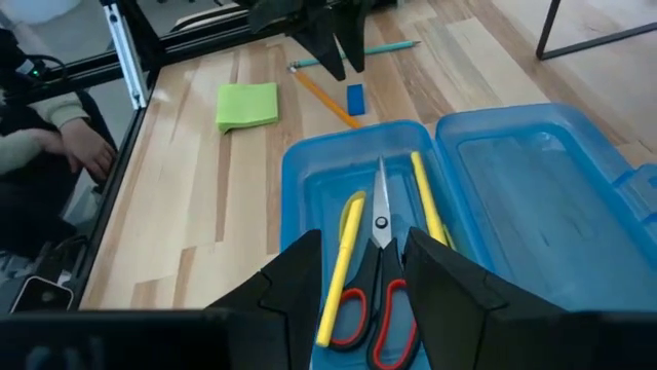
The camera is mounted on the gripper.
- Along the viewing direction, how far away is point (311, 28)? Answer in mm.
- 350 mm
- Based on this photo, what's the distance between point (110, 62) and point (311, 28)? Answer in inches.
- 17.5 in
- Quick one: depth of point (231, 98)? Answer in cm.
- 44.1 cm
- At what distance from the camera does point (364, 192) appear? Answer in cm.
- 32.3 cm
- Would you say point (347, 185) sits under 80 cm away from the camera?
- yep
